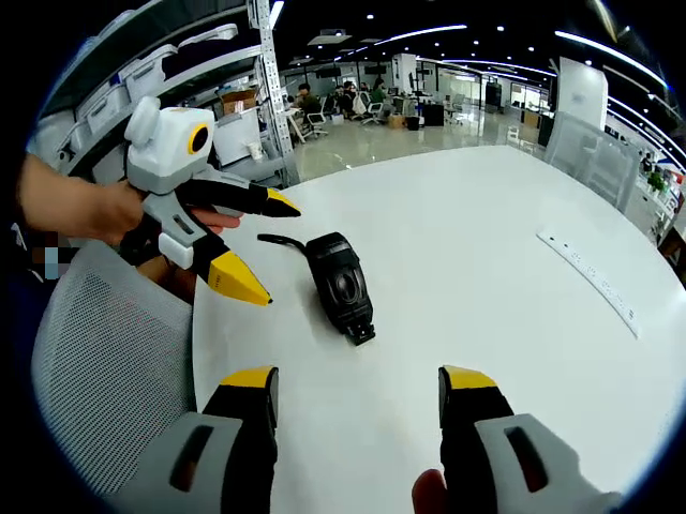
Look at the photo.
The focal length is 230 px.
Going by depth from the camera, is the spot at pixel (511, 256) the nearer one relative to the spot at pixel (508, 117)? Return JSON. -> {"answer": true}
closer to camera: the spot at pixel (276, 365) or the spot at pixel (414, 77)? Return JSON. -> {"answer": "spot at pixel (276, 365)"}
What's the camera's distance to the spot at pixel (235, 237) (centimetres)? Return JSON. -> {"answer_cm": 41.1}
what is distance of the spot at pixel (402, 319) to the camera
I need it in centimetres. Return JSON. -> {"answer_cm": 24.6}
